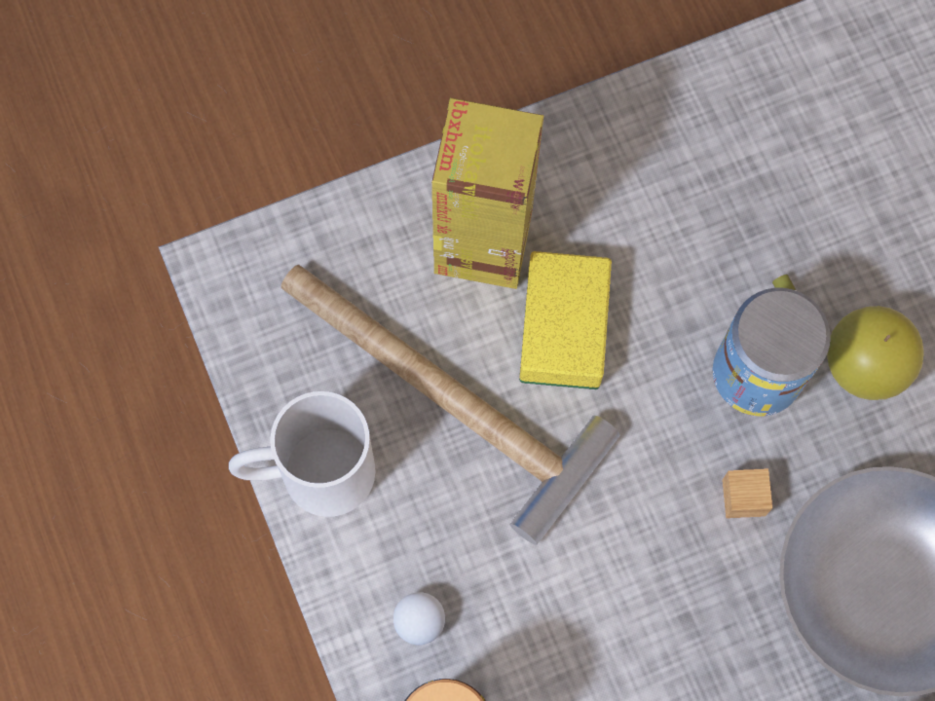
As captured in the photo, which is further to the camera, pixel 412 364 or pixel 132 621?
pixel 132 621

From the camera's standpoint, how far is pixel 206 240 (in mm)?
1430

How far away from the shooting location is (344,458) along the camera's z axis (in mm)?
1373

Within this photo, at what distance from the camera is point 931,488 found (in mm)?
1340

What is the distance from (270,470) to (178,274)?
0.637 feet

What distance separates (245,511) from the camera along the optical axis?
211.9cm

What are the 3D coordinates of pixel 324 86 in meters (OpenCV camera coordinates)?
(-0.189, -0.350, 2.288)

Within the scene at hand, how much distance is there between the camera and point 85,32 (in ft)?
7.570

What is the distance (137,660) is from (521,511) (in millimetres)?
877

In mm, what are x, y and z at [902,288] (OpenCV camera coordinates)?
(359, -51, 1423)

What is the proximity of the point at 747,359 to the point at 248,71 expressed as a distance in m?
1.182

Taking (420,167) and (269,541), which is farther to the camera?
(269,541)

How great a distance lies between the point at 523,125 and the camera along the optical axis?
4.095 feet

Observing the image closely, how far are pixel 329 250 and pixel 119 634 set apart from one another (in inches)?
32.68

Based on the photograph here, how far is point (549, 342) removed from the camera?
136.5cm

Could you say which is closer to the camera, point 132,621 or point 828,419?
point 828,419

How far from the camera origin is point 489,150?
124.2 centimetres
